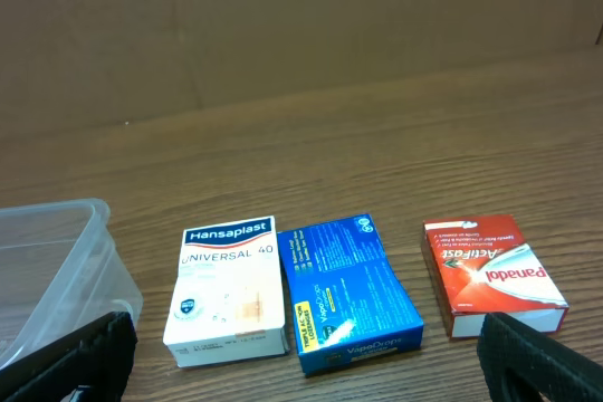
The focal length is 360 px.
the blue box at (355, 316) offset left or right of the gripper	3.4 centimeters to the right
the red Panadol box at (489, 274) separation from fingertips	20.1 centimeters
end effector lateral offset to the white Hansaplast box at (227, 314)	5.1 centimeters to the left
forward distance from the fingertips along the approach axis to the white Hansaplast box at (227, 314)	11.8 centimeters
end effector approach offset of the blue box at (355, 316)	11.0 centimeters
